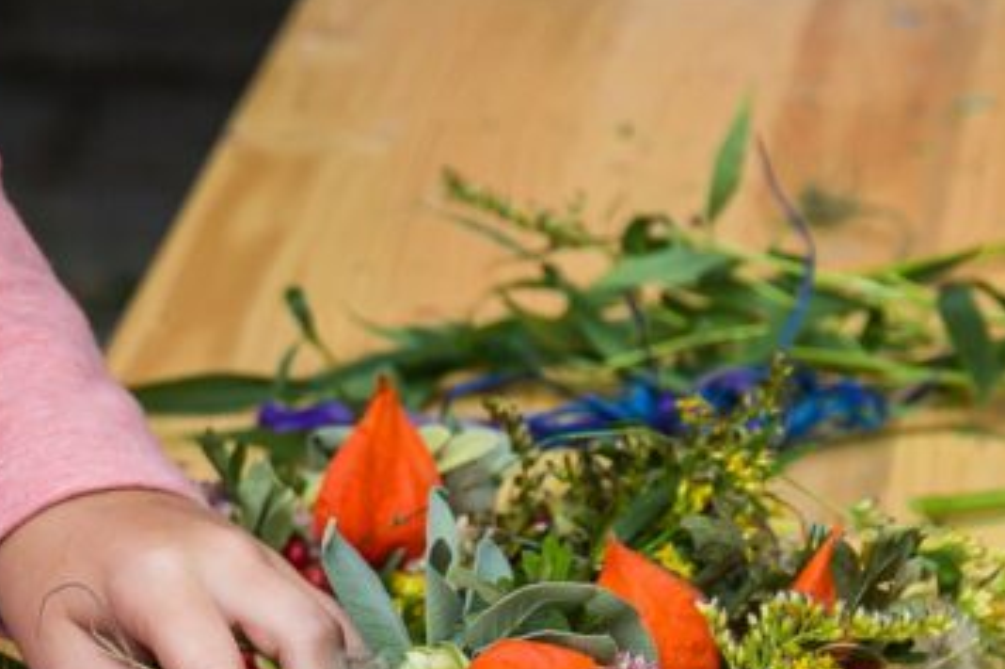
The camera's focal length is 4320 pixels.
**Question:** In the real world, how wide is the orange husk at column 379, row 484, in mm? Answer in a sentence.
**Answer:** The estimated width of the orange husk at column 379, row 484 is 35 millimetres.

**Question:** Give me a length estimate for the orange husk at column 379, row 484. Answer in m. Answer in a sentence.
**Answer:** The longest side of the orange husk at column 379, row 484 is approximately 0.059 metres.

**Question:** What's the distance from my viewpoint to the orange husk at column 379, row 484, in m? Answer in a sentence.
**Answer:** The orange husk at column 379, row 484 is at a depth of 1.374 metres.

